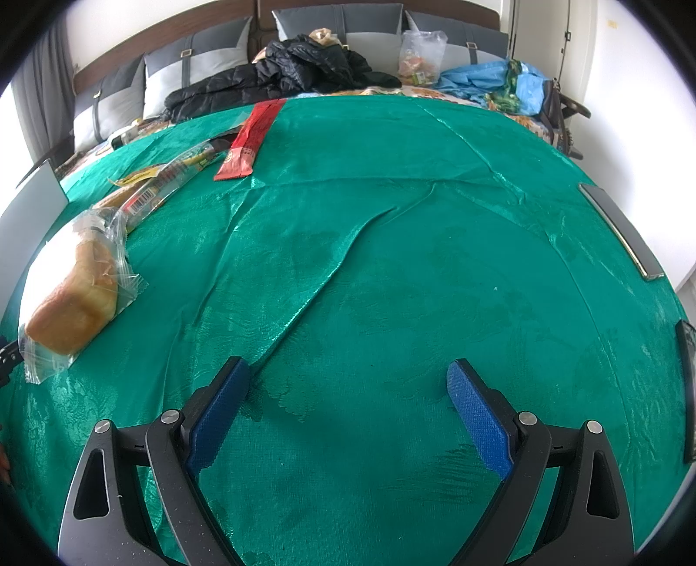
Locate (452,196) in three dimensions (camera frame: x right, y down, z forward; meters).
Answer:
(0.089, -0.076, 0.199)

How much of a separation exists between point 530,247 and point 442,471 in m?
0.17

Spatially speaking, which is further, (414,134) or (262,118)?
(414,134)

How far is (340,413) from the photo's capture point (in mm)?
106

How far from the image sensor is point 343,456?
9.5 cm

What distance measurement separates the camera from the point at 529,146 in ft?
1.01

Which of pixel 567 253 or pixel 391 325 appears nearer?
pixel 391 325

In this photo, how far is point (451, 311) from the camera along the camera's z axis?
13.5 cm

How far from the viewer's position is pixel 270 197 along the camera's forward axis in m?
0.20

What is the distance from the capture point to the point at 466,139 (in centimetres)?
28.6

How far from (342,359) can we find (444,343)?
5.0 centimetres

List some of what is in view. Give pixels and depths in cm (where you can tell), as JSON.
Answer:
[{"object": "red stick packet", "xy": [252, 139], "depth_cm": 23.0}, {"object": "bread loaf", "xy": [78, 304]}]

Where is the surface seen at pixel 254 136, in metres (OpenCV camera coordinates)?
(-0.092, -0.155, 0.232)

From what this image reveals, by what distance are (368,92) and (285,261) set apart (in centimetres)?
79.8

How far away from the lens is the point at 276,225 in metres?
0.18

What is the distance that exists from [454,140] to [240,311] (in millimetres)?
314

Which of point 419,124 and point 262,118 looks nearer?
point 262,118

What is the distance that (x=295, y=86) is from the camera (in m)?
0.69
